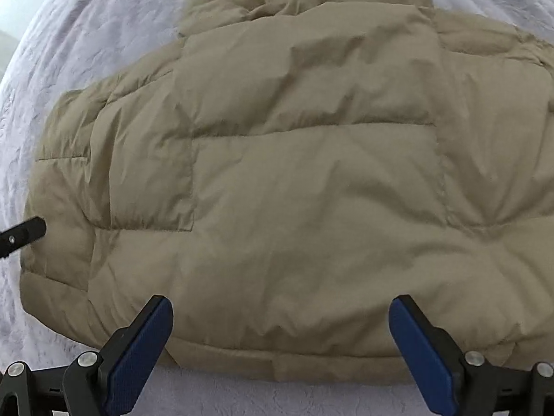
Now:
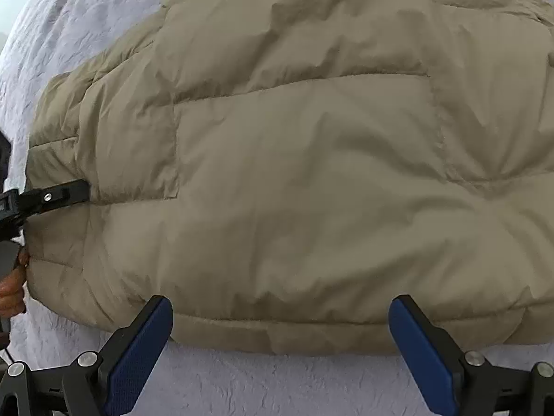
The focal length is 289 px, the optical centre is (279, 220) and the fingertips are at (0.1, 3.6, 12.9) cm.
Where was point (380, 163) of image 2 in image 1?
[386, 210]
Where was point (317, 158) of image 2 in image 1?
[328, 203]
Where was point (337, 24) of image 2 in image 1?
[352, 70]
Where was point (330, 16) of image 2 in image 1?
[345, 62]
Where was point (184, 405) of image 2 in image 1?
out of view
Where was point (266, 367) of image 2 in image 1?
[267, 393]
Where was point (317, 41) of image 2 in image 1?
[332, 88]
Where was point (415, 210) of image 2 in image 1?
[417, 253]
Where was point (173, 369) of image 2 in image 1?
[174, 391]
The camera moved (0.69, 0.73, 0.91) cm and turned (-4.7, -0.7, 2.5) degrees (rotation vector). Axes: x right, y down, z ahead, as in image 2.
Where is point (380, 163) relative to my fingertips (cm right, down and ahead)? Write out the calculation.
Match in image 1: (386, 210)
Lens distortion: too large to triangulate
Depth by eye ~ 11.6 cm
Right of the camera ~ 4.3 cm
Down from the camera ~ -2.4 cm
Offset = (right, down, depth) - fingertips = (4.3, -2.4, 11.6) - (0.1, 3.6, 12.9) = (4.2, -6.0, -1.3) cm
Between the fingers? no
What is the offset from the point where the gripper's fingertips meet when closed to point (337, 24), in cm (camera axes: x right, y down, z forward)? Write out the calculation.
Match in image 1: (352, 70)
Lens distortion: too large to triangulate
Depth by eye ~ 11.3 cm
Right of the camera ~ 2.8 cm
Down from the camera ~ -9.4 cm
Offset = (right, down, depth) - fingertips = (2.8, -9.4, 11.3) - (0.1, 3.6, 12.9) = (2.7, -13.0, -1.6) cm
Between the fingers? no
